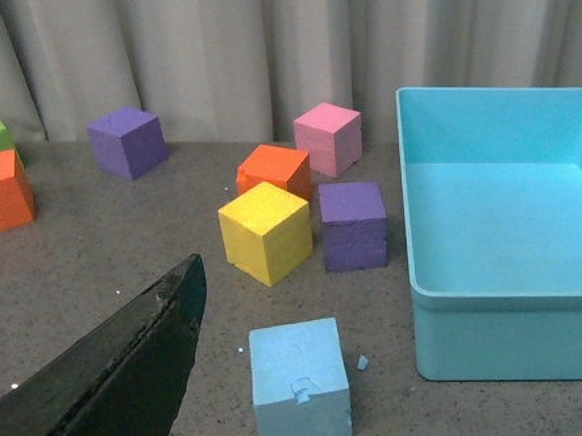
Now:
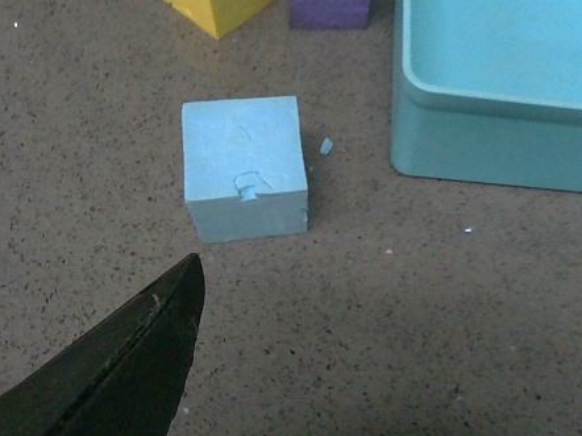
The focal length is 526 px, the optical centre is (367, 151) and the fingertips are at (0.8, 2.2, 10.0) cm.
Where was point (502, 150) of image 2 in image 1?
[509, 345]
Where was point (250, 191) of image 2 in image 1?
[304, 393]
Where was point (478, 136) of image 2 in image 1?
[480, 332]
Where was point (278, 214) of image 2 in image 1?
[327, 417]
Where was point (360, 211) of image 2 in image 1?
[396, 416]
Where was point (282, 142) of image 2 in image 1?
[326, 353]
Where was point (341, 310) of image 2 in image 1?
out of view
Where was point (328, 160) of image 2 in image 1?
[365, 374]
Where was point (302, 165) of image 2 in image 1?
[343, 369]
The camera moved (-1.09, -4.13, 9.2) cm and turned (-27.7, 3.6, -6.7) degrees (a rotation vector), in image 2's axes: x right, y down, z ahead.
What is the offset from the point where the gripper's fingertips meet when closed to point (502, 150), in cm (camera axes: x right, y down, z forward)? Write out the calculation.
Match in image 1: (509, 345)
Lens distortion: small
With the camera's turn undone = (509, 345) rotated by (27.7, -3.6, 6.7) degrees = (459, 94)
Disparity in y = 94 - 150 = -56 px
Pixels from centre = 94 - 151 = -57 px
Depth = (focal length * move down - pixels from centre * move ahead) / disparity = (526 * (-4.13) - (-57) * 9.2) / (-56) = (-2172.38 - (-524.4)) / (-56) = -1647.98 / (-56) = 29.4 cm
Right of the camera = (x - centre x) * depth / focal length = (502 - 367) * 29.4 / 526 = 7.5 cm
Down from the camera = (y - centre y) * depth / focal length = (150 - 151) * 29.4 / 526 = -0.1 cm
From the fingertips = (right, down, depth) - fingertips = (7.5, -0.1, 29.4) - (0.8, 2.2, 10.0) = (6.7, -2.3, 19.4) cm
Between the fingers? no
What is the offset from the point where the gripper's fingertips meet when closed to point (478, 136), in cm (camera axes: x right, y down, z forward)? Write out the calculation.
Match in image 1: (480, 332)
Lens distortion: small
With the camera's turn undone = (480, 332) rotated by (27.7, -3.6, 6.7) degrees = (435, 80)
Disparity in y = 80 - 136 = -56 px
Pixels from centre = 80 - 151 = -71 px
Depth = (focal length * move down - pixels from centre * move ahead) / disparity = (526 * (-4.13) - (-71) * 9.2) / (-56) = (-2172.38 - (-653.2)) / (-56) = -1519.18 / (-56) = 27.1 cm
Right of the camera = (x - centre x) * depth / focal length = (478 - 367) * 27.1 / 526 = 5.7 cm
Down from the camera = (y - centre y) * depth / focal length = (136 - 151) * 27.1 / 526 = -0.8 cm
From the fingertips = (right, down, depth) - fingertips = (5.7, -0.8, 27.1) - (0.8, 2.2, 10.0) = (4.9, -3.0, 17.1) cm
Between the fingers? no
